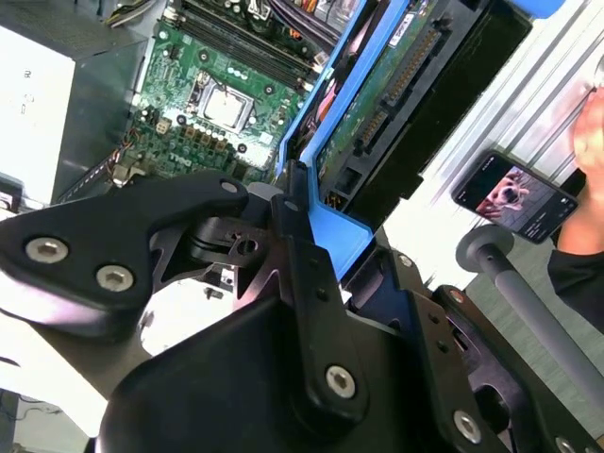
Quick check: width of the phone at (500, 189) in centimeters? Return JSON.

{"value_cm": 7.9}

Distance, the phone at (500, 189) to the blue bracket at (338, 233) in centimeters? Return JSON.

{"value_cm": 41.9}

